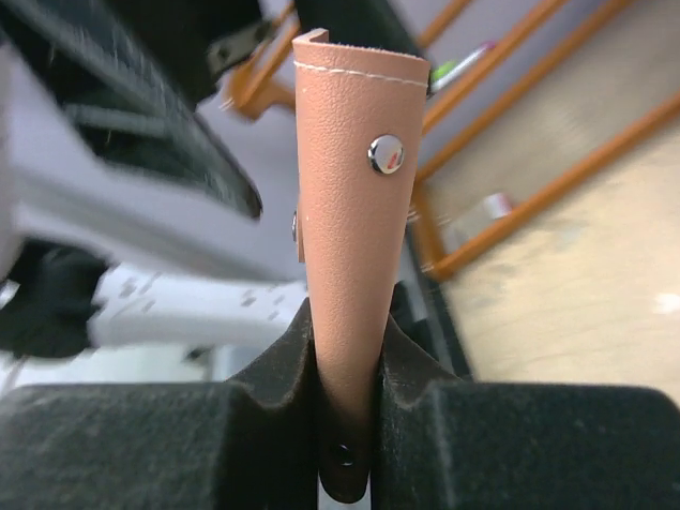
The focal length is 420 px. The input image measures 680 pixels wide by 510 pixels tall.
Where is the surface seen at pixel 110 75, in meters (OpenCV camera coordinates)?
(-0.062, -0.049, 0.114)

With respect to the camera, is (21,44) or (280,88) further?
(280,88)

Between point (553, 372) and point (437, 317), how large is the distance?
0.155 meters

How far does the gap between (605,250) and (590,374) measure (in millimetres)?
110

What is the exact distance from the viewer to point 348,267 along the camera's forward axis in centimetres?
7.9

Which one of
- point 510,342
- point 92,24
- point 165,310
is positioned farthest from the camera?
point 510,342

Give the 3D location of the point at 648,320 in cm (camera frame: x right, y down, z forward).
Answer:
(24.0, 5.1, 31.8)

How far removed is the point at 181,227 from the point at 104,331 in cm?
36.8

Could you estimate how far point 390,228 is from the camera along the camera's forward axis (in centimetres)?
7.8

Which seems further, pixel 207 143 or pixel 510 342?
pixel 510 342

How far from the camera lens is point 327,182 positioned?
7.4 centimetres

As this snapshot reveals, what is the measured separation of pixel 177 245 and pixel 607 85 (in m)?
0.654

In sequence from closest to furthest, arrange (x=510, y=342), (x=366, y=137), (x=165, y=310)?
1. (x=366, y=137)
2. (x=165, y=310)
3. (x=510, y=342)

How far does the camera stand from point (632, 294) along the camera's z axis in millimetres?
335

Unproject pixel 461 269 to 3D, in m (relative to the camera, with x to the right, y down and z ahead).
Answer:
(0.143, 0.017, 0.495)

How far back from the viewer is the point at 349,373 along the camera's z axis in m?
0.089

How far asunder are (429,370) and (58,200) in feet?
2.314

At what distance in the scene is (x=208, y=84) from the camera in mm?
182

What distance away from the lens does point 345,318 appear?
0.274 feet

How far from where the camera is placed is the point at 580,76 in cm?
45.4

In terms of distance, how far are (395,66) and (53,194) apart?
704 mm

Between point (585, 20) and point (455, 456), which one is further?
point (585, 20)

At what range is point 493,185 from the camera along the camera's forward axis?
0.496m
